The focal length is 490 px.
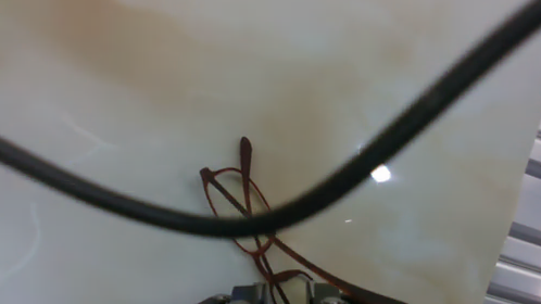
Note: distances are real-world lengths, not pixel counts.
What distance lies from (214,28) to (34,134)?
102 mm

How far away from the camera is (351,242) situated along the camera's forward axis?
10.92 inches

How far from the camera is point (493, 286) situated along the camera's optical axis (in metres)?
0.296

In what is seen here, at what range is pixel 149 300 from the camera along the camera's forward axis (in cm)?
26.3

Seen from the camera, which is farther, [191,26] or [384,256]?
[384,256]

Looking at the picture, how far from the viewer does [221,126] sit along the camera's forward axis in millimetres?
260

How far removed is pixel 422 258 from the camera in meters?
0.285

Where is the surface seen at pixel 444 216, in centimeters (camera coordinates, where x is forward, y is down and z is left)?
(28.5, 3.8, -10.3)

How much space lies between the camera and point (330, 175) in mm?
272

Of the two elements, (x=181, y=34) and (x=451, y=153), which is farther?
(x=451, y=153)

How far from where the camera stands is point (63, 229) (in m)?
0.253

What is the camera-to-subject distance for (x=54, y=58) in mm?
245

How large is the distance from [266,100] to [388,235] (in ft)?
0.344

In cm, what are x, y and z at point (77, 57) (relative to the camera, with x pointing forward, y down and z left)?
(24.6, -4.6, 9.4)

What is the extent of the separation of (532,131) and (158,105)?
218 millimetres

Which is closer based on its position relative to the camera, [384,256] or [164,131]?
[164,131]

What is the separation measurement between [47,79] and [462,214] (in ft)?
0.778

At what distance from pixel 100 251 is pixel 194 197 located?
55 mm

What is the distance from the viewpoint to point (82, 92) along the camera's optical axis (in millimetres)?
248

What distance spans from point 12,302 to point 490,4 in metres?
0.301

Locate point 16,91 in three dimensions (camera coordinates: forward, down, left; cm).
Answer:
(24.4, -2.9, 12.2)
